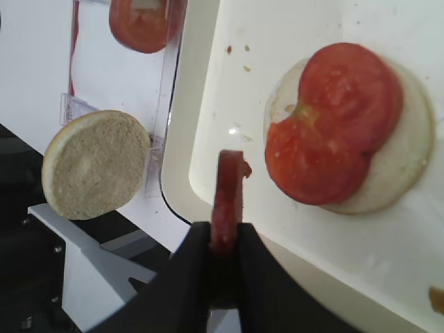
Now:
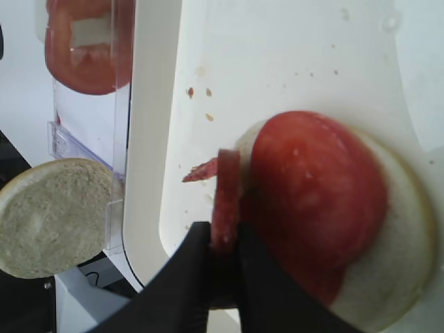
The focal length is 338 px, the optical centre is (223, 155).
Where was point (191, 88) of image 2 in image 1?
[229, 46]
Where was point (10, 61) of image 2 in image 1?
[10, 40]
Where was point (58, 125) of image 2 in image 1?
[72, 96]
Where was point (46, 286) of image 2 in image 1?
[56, 249]
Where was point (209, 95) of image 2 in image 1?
[248, 50]
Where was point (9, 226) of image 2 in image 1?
[64, 165]
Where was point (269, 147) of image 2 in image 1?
[316, 73]
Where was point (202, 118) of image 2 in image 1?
[239, 70]
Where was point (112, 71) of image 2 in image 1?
[159, 33]
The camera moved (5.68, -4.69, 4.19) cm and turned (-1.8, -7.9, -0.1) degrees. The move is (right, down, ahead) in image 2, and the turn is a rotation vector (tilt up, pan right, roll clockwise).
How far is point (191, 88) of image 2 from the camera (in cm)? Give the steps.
Match in image 1: (229, 46)
Lens distortion: small
Without the rotation = (229, 46) rotated by (1.8, 7.9, 0.1) degrees = (277, 33)
Parallax in x = 277 - 191 = 86 px
Pixels from centre = 277 - 223 = 54 px
Depth = (focal length * move right - pixels from centre * move ahead) / parallax = (338 * 5.68 - 54 * 4.19) / 86 = (1919.84 - 226.26) / 86 = 1693.58 / 86 = 19.7 cm
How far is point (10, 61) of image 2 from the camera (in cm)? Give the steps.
Match in image 1: (10, 40)
Lens distortion: small
Without the rotation = (10, 40) rotated by (1.8, 7.9, 0.1) degrees = (69, 36)
Parallax in x = 69 - 10 = 59 px
Pixels from centre = 69 - 223 = -154 px
Depth = (focal length * move right - pixels from centre * move ahead) / parallax = (338 * 5.68 - (-154) * 4.19) / 59 = (1919.84 - (-645.26)) / 59 = 2565.1 / 59 = 43.5 cm
